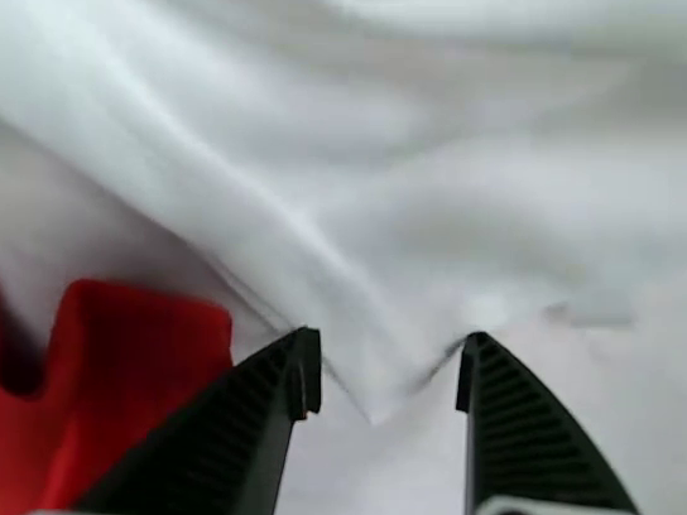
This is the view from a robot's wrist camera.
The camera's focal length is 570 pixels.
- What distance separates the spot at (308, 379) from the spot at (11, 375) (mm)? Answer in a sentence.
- I'd say 87 mm.
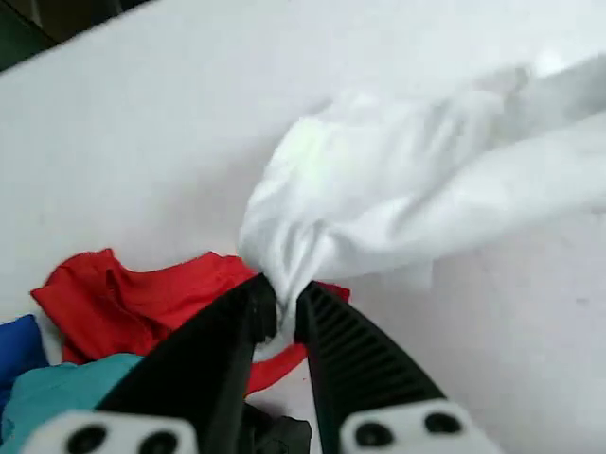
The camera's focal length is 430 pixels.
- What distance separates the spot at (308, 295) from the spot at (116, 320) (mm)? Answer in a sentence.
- I'd say 290 mm.
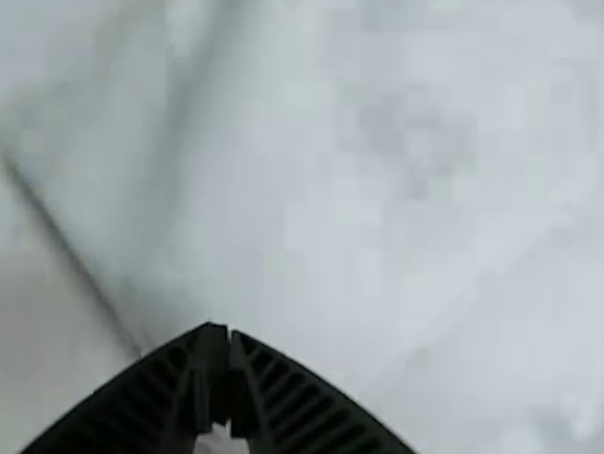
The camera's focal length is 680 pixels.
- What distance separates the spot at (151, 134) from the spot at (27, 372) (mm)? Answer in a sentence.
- I'd say 75 mm.
